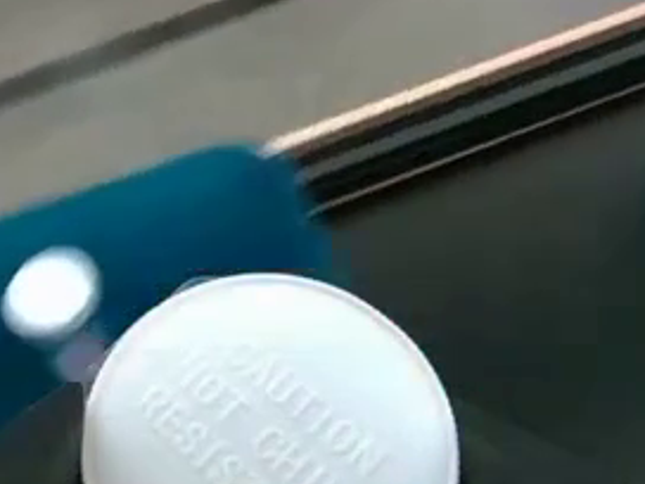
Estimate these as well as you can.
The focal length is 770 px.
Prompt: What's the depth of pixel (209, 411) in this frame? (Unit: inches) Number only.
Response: 3.6

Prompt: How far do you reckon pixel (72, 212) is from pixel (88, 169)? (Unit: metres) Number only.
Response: 1.219

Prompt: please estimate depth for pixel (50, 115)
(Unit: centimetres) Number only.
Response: 149.8

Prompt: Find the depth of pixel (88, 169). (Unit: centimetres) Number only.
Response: 140.8

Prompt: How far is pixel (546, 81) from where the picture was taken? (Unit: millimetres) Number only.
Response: 343

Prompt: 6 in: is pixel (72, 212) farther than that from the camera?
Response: yes

